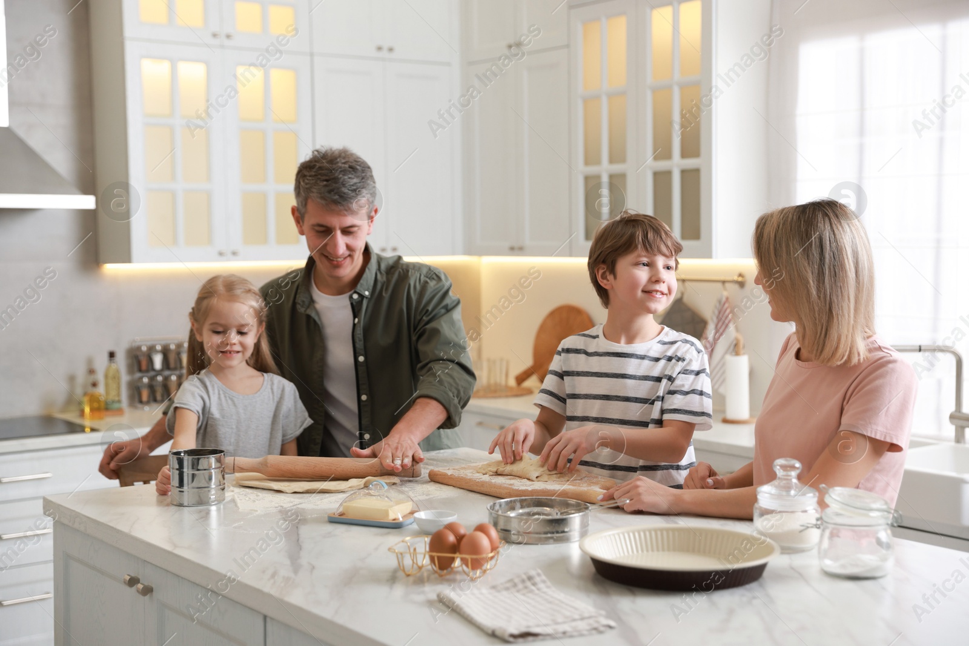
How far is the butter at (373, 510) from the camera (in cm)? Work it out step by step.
Endpoints: (342, 506), (409, 512)
Real span ≈ 10.9 cm
Span in the image = sqrt((409 - 342)^2 + (512 - 506)^2) = 67 px
Focal length ≈ 950 px
Depth = focal length * real span / span in the image = 950 * 10.9 / 67 = 154.6 cm
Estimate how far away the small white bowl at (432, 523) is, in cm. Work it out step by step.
Endpoints: (413, 518), (457, 516)
Real span ≈ 6.7 cm
Span in the image = sqrt((457 - 413)^2 + (518 - 516)^2) = 44 px
Depth = focal length * real span / span in the image = 950 * 6.7 / 44 = 144.7 cm
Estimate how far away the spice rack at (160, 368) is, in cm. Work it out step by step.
Endpoints: (148, 338), (148, 408)
Real span ≈ 28.1 cm
Span in the image = 408 - 338 = 70 px
Depth = focal length * real span / span in the image = 950 * 28.1 / 70 = 381.4 cm
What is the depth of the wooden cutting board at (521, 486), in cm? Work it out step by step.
Endpoints: (428, 473), (609, 488)
Real span ≈ 32.7 cm
Span in the image = sqrt((609 - 428)^2 + (488 - 473)^2) = 182 px
Depth = focal length * real span / span in the image = 950 * 32.7 / 182 = 170.7 cm
